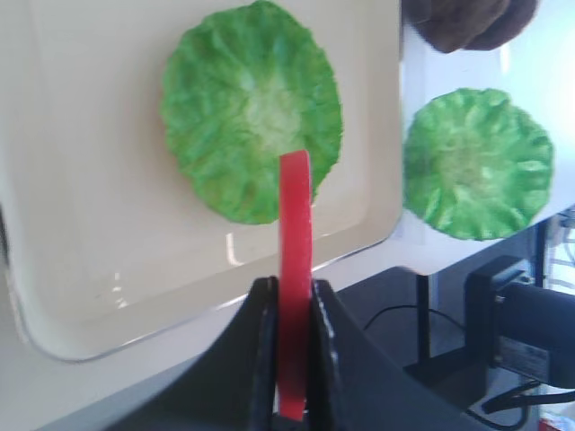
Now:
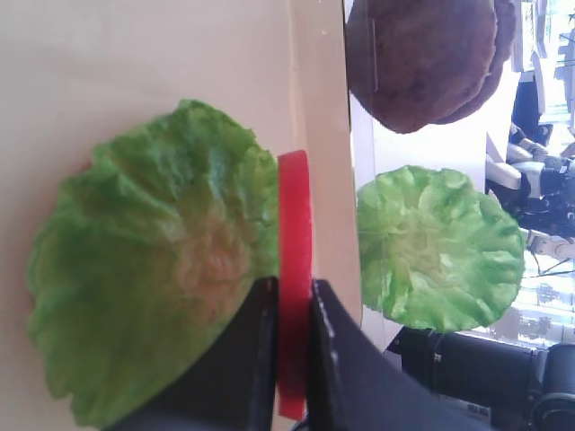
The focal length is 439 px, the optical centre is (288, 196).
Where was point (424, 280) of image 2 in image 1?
[467, 192]
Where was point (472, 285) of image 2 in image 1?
[507, 194]
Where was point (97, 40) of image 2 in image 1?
out of view
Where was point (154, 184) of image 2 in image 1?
[236, 49]
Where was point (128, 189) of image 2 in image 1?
[218, 44]
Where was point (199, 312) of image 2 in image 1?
[260, 143]
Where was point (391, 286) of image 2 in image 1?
[439, 201]
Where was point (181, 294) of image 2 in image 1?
[248, 126]
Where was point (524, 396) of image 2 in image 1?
out of view
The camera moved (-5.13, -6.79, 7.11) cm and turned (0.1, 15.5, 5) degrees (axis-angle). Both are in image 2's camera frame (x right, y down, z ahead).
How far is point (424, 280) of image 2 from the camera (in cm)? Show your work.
Same point in image 1: (467, 192)
Lens distortion: small
Corrected for the turn = (467, 192) rotated by (-0.1, -15.5, -5) degrees = (339, 183)
Disparity in y = 183 - 280 = -97 px
Pixels from centre = 183 - 196 = -13 px
Depth = (focal length * move down - pixels from centre * move ahead) / disparity = (439 * (-6.79) - (-13) * 7.11) / (-97) = (-2980.81 - (-92.43)) / (-97) = -2888.38 / (-97) = 29.8 cm
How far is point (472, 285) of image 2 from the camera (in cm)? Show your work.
Same point in image 1: (507, 194)
Lens distortion: small
Corrected for the turn = (507, 194) rotated by (-0.1, -15.5, -5) degrees = (373, 182)
Disparity in y = 182 - 285 = -103 px
Pixels from centre = 182 - 196 = -14 px
Depth = (focal length * move down - pixels from centre * move ahead) / disparity = (439 * (-6.79) - (-14) * 7.11) / (-103) = (-2980.81 - (-99.54)) / (-103) = -2881.27 / (-103) = 28.0 cm
